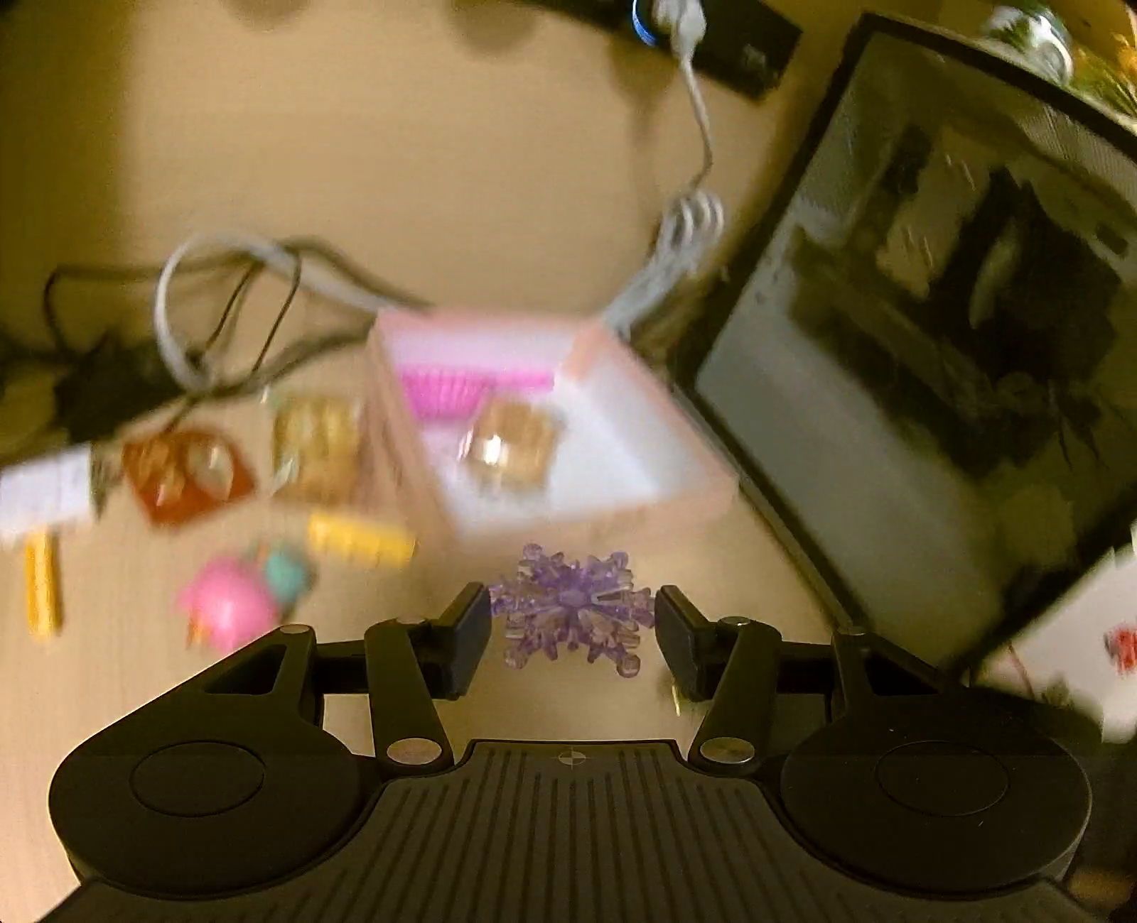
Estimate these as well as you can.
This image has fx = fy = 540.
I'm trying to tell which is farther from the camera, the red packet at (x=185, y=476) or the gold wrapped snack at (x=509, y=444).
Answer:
The gold wrapped snack lies farther out.
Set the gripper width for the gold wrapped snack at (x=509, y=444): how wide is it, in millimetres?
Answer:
58 mm
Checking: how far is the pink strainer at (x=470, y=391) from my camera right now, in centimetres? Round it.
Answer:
The pink strainer at (x=470, y=391) sits about 37 cm away.
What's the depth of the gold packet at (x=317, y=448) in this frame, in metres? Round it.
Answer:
Depth: 0.29 m.
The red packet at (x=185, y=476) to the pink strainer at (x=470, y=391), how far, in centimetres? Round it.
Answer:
About 20 cm, straight-line.
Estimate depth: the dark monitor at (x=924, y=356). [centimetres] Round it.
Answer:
31 cm or so.
